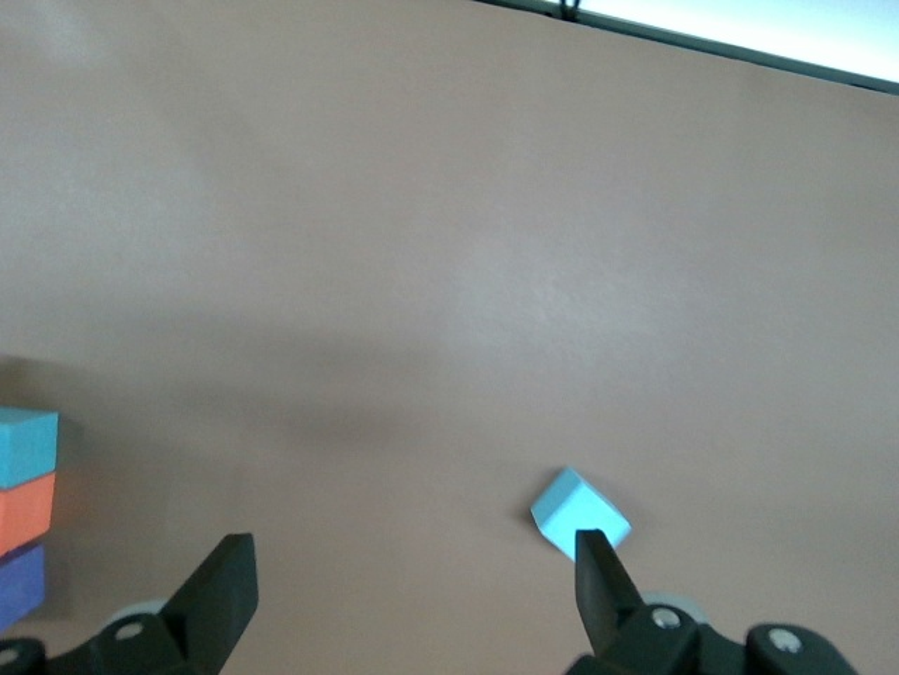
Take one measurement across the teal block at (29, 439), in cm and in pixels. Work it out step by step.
Physical size ≈ 6.4 cm
Endpoints: (29, 411), (29, 480)
Size in pixels = 480 - 411 = 69 px
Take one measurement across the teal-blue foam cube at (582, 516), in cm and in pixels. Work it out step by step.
Physical size ≈ 6.1 cm
Endpoints: (557, 546), (601, 495)
Size in pixels = √((601 - 557)² + (546 - 495)²) = 67 px
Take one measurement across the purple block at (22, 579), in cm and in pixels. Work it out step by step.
Physical size ≈ 6.4 cm
Endpoints: (22, 547), (22, 618)
Size in pixels = 618 - 547 = 71 px
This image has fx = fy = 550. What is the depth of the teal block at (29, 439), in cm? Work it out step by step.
Depth = focal length · physical size / size in pixels = 550 · 6.4 / 69 = 51.0 cm
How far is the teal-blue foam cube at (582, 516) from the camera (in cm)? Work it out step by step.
Depth = focal length · physical size / size in pixels = 550 · 6.1 / 67 = 50.1 cm
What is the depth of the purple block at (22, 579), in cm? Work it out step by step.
Depth = focal length · physical size / size in pixels = 550 · 6.4 / 71 = 49.6 cm
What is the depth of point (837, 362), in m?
0.54
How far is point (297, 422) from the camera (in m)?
0.54
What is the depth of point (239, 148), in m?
0.53
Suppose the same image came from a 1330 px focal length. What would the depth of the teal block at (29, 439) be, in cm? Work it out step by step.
Depth = focal length · physical size / size in pixels = 1330 · 6.4 / 69 = 123.4 cm
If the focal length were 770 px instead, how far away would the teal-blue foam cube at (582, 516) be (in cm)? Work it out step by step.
Depth = focal length · physical size / size in pixels = 770 · 6.1 / 67 = 70.1 cm
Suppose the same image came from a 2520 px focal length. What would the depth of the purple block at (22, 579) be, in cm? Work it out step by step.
Depth = focal length · physical size / size in pixels = 2520 · 6.4 / 71 = 227.2 cm
